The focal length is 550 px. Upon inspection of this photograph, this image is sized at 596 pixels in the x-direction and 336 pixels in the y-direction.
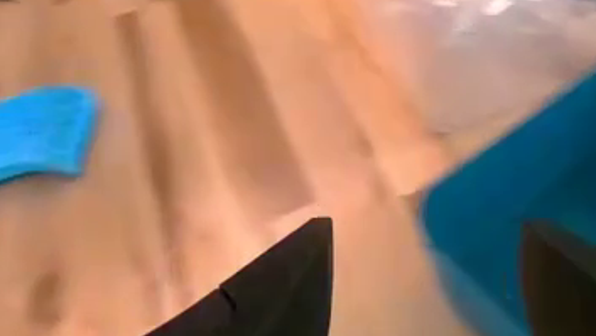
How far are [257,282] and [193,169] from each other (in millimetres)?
275

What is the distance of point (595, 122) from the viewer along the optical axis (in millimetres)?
274

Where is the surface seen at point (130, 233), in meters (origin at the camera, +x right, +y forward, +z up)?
(-0.093, 0.329, -0.037)

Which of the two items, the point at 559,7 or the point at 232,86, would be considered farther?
the point at 232,86

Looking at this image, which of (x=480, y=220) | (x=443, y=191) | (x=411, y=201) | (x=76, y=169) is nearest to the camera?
(x=443, y=191)

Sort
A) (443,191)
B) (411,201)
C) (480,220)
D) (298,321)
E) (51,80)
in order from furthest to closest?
(51,80) > (411,201) > (480,220) > (443,191) > (298,321)

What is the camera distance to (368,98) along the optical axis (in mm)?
352

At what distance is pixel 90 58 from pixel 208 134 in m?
0.128

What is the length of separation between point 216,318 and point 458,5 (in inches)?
9.70

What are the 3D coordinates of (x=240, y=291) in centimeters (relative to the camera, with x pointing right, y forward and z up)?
(-0.7, 7.6, -1.6)

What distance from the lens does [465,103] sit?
32.0cm

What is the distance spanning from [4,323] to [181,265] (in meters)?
0.094

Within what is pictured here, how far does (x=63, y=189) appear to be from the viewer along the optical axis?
0.358 meters

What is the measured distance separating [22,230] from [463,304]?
25.5cm

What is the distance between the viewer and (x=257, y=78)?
38.1 centimetres

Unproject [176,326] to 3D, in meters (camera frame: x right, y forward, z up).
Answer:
(-0.014, 0.068, -0.019)

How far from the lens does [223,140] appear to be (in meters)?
0.355

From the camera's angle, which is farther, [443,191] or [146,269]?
[146,269]

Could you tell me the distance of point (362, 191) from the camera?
31.4 cm

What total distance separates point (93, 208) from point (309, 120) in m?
0.138

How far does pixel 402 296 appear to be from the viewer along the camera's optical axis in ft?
0.902

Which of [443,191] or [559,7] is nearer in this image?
[443,191]

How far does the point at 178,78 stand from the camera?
395 mm
